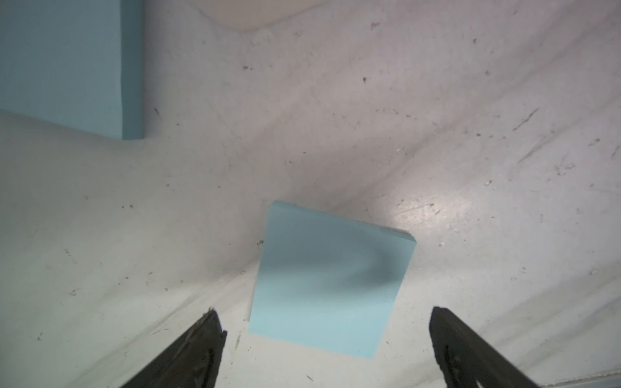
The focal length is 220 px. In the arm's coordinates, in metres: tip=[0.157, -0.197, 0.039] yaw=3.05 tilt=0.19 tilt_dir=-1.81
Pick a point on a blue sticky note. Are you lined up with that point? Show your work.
Blue sticky note: at (333, 265)
Going straight down, the gripper lands at: (319, 279)
Offset right in the image ≈ 0.007 m
Offset up in the image ≈ 0.008 m
Image right, in the arm's axes = (cos(yaw), sin(yaw)) = (cos(3.05), sin(3.05)) = (-0.996, 0.091)
Image up, in the arm's axes = (-sin(yaw), cos(yaw)) = (-0.091, -0.996)
Move = offset right · image right + offset up · image up = 0.007 · (-0.996, 0.091) + 0.008 · (-0.091, -0.996) = (-0.008, -0.007) m
New position = tip + move = (0.157, -0.197) + (-0.008, -0.007) = (0.149, -0.204) m
Length of the move = √((-0.008)² + (-0.007)²) = 0.011 m
Lined up (within 0.02 m)? 0.011 < 0.02, so yes
